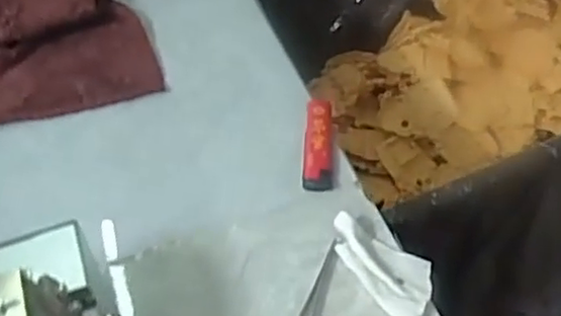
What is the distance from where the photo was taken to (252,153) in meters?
0.469

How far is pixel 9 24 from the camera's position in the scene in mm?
535

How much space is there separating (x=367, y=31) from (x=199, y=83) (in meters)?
0.432

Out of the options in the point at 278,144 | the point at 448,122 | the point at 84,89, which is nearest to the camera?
the point at 278,144

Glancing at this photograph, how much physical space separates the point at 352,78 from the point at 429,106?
0.106 m

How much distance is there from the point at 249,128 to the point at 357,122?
0.414 metres

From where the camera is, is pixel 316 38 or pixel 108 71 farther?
pixel 316 38

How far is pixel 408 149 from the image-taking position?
0.818m

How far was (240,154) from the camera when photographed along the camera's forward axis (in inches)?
18.51

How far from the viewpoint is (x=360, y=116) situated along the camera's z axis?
0.879m

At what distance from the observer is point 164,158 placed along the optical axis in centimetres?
47.6

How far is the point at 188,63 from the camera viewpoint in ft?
1.769

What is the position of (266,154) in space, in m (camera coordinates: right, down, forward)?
(-0.010, -0.003, 0.467)

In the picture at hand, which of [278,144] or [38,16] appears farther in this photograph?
[38,16]

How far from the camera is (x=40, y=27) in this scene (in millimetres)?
546

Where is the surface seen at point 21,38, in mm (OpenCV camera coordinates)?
(-207, -96, 545)

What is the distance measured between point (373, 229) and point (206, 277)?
107 millimetres

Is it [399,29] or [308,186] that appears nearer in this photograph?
[308,186]

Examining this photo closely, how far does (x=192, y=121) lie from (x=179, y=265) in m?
0.124

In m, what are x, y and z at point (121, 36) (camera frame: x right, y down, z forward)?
(-0.132, -0.101, 0.561)

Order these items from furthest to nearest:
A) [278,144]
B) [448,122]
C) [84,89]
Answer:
1. [448,122]
2. [84,89]
3. [278,144]

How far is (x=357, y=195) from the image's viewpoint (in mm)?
437

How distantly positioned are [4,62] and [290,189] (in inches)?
10.30
